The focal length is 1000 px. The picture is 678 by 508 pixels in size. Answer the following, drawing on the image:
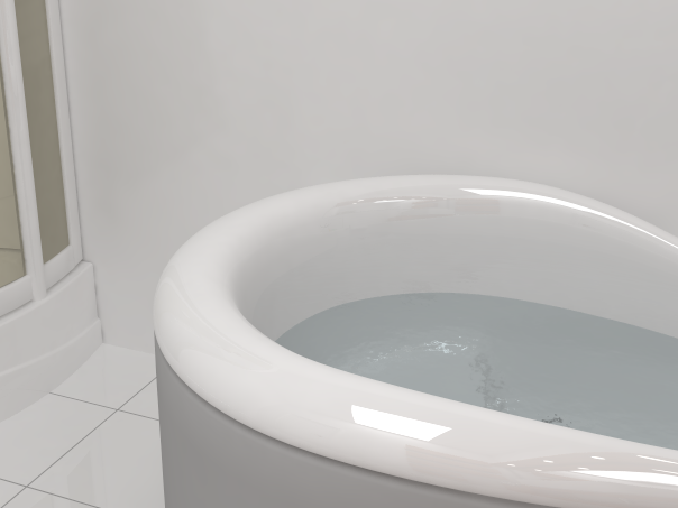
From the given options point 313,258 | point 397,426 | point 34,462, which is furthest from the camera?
point 34,462

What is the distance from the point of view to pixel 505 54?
78.9 inches

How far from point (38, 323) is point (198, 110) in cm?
64

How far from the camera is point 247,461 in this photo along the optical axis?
1299 millimetres

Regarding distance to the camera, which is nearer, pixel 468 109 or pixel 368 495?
pixel 368 495

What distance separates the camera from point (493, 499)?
1186mm

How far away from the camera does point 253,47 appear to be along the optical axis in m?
2.22

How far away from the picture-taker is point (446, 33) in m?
2.04

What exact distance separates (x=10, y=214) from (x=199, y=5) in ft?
2.13

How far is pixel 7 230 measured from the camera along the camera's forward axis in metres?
2.30

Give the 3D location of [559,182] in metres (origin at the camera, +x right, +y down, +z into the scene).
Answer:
(0.46, -0.15, 2.06)

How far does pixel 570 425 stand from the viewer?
5.09 feet

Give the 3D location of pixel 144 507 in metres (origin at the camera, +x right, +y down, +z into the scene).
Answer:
(-0.40, 0.52, 2.06)

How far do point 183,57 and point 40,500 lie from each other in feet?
3.36

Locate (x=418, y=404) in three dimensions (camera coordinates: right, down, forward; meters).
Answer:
(0.10, 0.18, 1.21)

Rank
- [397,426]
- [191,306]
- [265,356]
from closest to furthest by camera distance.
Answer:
[397,426], [265,356], [191,306]

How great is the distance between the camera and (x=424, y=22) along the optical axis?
2047 millimetres

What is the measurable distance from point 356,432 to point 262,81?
48.0 inches

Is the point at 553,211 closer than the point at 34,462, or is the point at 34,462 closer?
the point at 553,211

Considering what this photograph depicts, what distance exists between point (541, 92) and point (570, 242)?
0.32 m

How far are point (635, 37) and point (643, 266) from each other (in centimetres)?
44

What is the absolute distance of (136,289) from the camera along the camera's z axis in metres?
2.61
